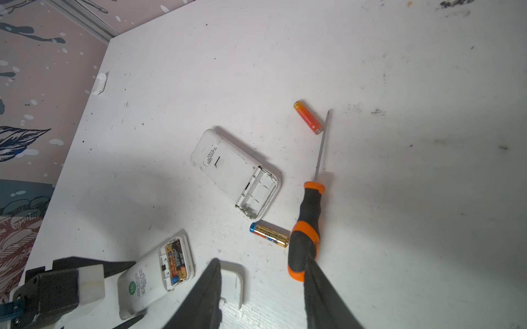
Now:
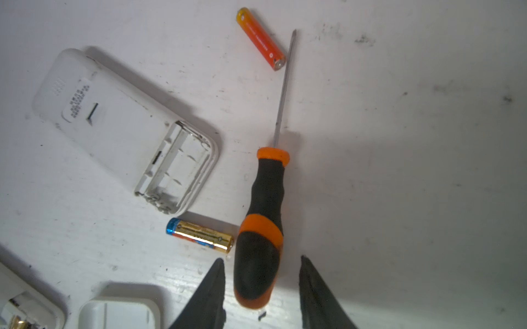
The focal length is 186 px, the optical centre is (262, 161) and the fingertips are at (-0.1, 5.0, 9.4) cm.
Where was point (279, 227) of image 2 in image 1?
[316, 231]
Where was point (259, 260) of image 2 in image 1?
[303, 248]
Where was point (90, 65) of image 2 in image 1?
[217, 137]
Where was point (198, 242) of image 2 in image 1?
[267, 238]
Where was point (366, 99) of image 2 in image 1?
[380, 150]
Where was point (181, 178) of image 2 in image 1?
[259, 198]
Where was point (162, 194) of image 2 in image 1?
[248, 208]
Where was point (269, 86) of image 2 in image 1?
[312, 143]
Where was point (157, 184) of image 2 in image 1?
[245, 202]
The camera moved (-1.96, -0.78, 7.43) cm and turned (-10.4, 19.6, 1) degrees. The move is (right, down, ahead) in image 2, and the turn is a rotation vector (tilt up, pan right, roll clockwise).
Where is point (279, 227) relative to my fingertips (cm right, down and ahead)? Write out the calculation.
Same point in image 1: (316, 231)
Lens distortion: small
Corrected for the turn = (316, 231) rotated by (10.4, -19.6, -1) degrees = (251, 192)
Parallax in y = 192 - 227 = -35 px
Pixels from centre = 192 - 161 = 31 px
Depth = (focal length * move down - pixels from centre * move ahead) / parallax = (186 * (-0.78) - 31 * 7.43) / (-35) = (-145.08 - 230.33) / (-35) = -375.41 / (-35) = 10.7 cm
Right of the camera ~ 1.0 cm
Down from the camera ~ 3.6 cm
From the fingertips = (right, down, depth) - fingertips = (1.0, 3.6, 10.7) - (-0.1, 5.0, 9.4) = (1.1, -1.4, 1.3) cm
Between the fingers? no
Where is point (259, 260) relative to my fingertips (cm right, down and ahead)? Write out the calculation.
Same point in image 1: (303, 248)
Lens distortion: small
Corrected for the turn = (303, 248) rotated by (10.4, -19.6, -1) degrees = (239, 208)
Parallax in y = 208 - 260 = -52 px
Pixels from centre = 208 - 161 = 47 px
Depth = (focal length * move down - pixels from centre * move ahead) / parallax = (186 * (-0.78) - 47 * 7.43) / (-52) = (-145.08 - 349.21) / (-52) = -494.29 / (-52) = 9.5 cm
Right of the camera ~ -0.2 cm
Down from the camera ~ 4.8 cm
From the fingertips = (right, down, depth) - fingertips = (-0.2, 4.8, 9.5) - (-0.1, 5.0, 9.4) = (-0.1, -0.2, 0.1) cm
Between the fingers? yes
